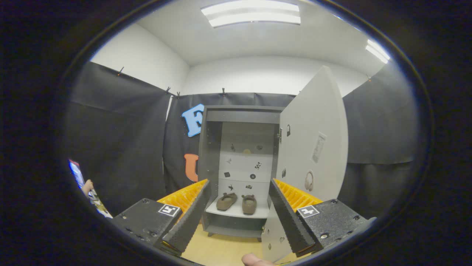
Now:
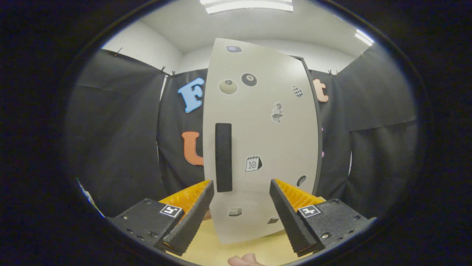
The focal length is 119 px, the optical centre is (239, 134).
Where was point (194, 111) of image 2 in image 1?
[195, 136]
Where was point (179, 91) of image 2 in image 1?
[183, 114]
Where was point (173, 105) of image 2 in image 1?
[177, 127]
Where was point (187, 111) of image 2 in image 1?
[189, 135]
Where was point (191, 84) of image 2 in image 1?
[194, 110]
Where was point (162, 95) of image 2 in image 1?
[167, 116]
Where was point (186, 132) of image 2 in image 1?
[188, 154]
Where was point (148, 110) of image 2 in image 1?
[154, 130]
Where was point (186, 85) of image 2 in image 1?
[189, 110]
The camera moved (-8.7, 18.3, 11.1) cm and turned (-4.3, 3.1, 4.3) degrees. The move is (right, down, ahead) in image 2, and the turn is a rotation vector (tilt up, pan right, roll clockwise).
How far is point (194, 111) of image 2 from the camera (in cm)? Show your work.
In image 1: (195, 136)
Lens distortion: too large to triangulate
Depth by eye ≈ 90.3 cm
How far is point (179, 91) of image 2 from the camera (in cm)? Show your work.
In image 1: (183, 114)
Lens distortion: too large to triangulate
Depth by eye ≈ 92.8 cm
